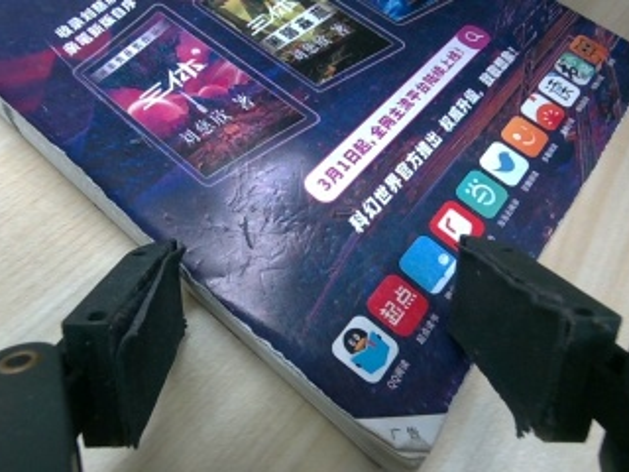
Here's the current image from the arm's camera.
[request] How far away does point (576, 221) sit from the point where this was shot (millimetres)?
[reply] Close to 141 mm.
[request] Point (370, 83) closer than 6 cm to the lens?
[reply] No.
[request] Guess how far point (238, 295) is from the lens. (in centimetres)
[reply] 9.0 cm, roughly.
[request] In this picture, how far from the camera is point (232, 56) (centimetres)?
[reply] Roughly 12.2 cm.
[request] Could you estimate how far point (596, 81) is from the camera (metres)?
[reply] 0.152 m, roughly.
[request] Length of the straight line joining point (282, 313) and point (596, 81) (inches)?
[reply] Close to 5.5 in.
